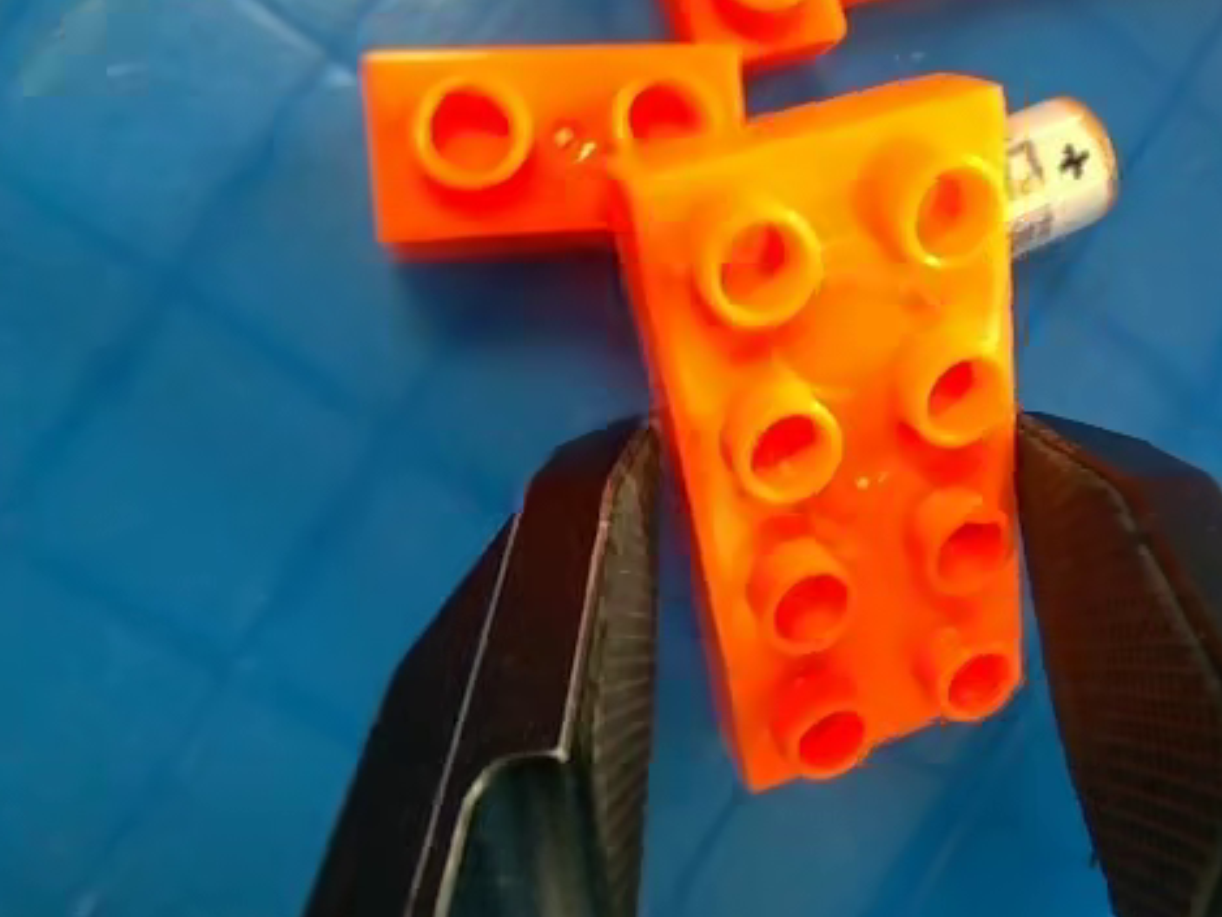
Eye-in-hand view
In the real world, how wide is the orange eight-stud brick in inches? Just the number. 1.2
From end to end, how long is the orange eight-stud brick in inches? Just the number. 2.3
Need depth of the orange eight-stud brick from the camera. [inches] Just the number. 3.6
